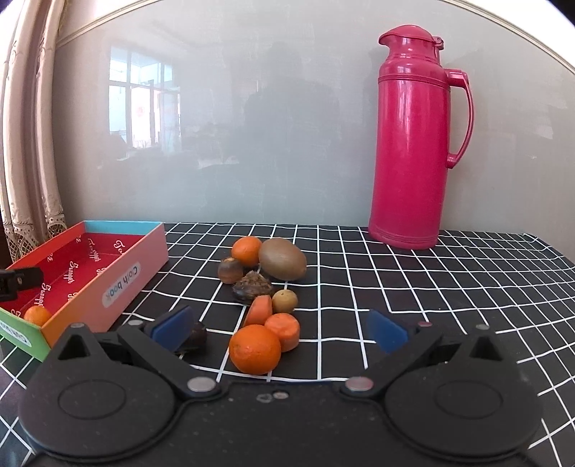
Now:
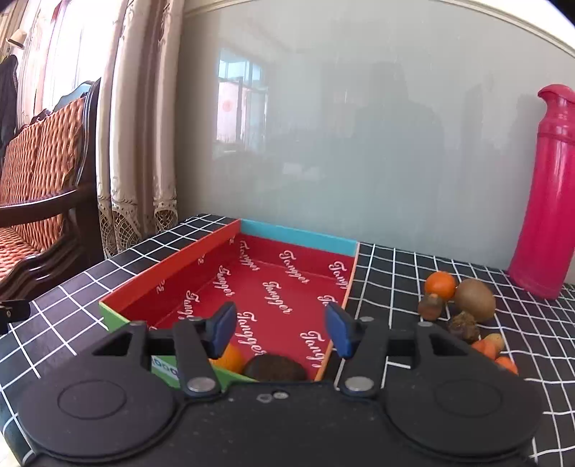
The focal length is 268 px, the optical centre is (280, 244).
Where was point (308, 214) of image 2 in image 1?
[163, 206]
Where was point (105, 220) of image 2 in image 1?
[11, 242]
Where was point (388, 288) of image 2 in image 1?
[203, 260]
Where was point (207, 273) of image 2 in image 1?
[58, 268]
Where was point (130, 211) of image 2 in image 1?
[28, 231]
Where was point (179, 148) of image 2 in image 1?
[62, 167]
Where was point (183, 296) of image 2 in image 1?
[40, 288]
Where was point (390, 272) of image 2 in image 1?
[215, 245]
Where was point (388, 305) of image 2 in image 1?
[193, 275]
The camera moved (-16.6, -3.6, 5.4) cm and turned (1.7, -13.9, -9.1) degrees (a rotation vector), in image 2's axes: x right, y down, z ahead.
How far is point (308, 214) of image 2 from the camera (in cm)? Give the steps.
Same point in image 1: (163, 206)
Lens distortion: too large to triangulate
Depth by eye ≈ 55.4 cm
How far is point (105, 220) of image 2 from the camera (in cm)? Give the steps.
Same point in image 1: (11, 242)
Lens distortion: too large to triangulate
Depth by eye ≈ 55.2 cm
